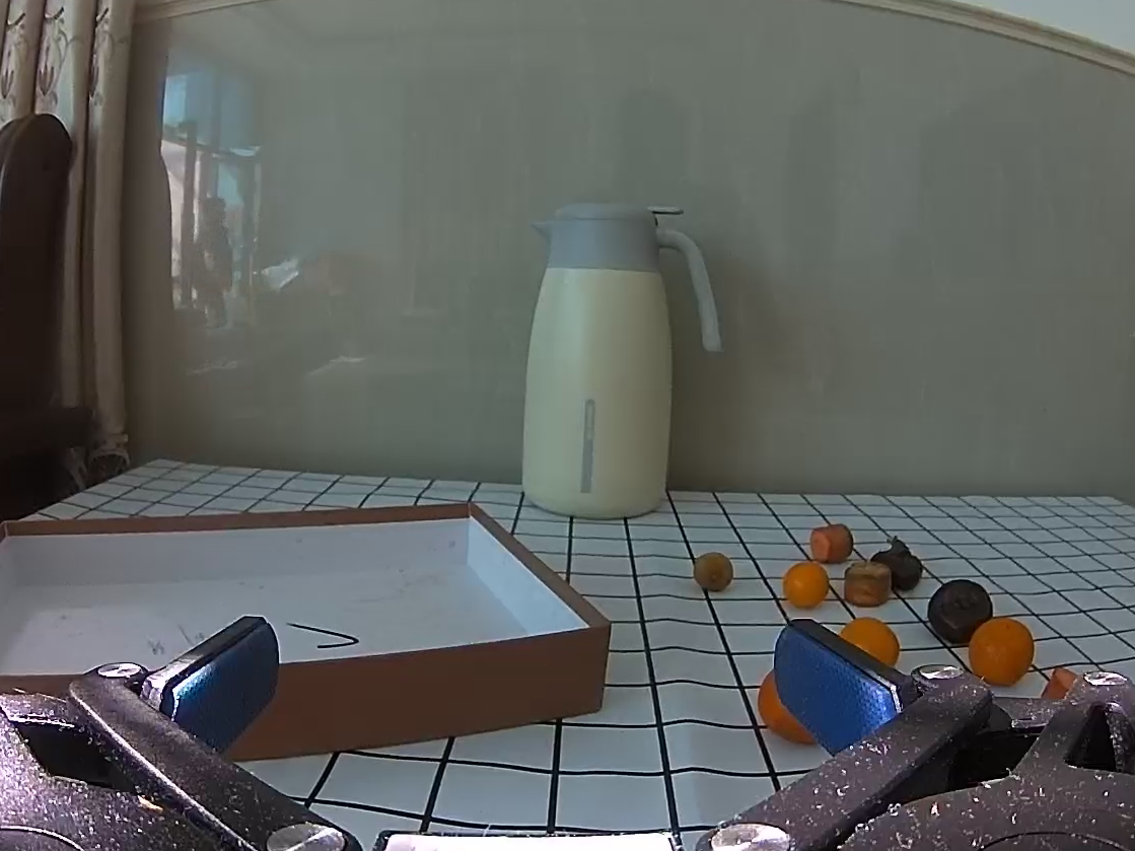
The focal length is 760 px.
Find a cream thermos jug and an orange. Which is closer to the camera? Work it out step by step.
Cream thermos jug: at (599, 339), depth ≈ 63.7 cm
Orange: at (999, 650), depth ≈ 34.4 cm
Compare the depths: 34.4 < 63.7
Closer to the camera: orange
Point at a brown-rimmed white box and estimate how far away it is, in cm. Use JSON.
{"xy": [414, 622], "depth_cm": 44.0}
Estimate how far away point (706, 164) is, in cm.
73.6
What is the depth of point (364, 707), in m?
0.30
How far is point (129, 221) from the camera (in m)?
0.79
